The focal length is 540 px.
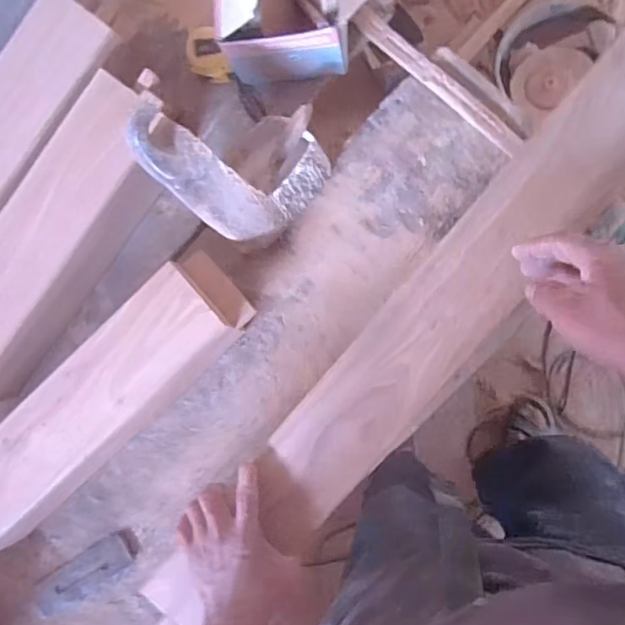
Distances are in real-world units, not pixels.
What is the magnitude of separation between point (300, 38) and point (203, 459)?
1.653ft

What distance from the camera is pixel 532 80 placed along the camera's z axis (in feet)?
4.226

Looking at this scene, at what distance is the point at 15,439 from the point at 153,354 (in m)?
0.196

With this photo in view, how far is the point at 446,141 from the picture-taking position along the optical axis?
2.203 feet

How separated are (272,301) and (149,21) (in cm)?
38.5

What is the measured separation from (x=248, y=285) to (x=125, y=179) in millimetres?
190

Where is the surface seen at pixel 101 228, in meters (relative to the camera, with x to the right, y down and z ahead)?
(-0.253, -0.100, 0.645)

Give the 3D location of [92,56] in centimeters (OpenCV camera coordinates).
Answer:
(-25.1, -28.9, 62.2)

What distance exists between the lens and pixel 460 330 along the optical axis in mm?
548

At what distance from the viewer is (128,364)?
59.0cm

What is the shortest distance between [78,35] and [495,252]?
0.518 m

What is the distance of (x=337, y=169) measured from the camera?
0.680 m

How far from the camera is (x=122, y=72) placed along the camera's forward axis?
63.6 centimetres

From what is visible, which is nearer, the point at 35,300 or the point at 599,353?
the point at 599,353

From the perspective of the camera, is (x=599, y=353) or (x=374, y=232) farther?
(x=374, y=232)

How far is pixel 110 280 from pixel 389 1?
492mm

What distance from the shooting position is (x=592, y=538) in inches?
23.41

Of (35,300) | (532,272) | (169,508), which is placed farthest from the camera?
(169,508)

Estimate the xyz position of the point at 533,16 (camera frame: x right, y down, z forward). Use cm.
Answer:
(50.7, -67.9, 131.7)

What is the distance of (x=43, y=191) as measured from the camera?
61.7 centimetres

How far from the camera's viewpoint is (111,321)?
1.953ft

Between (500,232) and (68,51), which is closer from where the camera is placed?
(500,232)

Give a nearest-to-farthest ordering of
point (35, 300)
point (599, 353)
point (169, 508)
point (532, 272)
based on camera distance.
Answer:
point (599, 353) < point (532, 272) < point (35, 300) < point (169, 508)
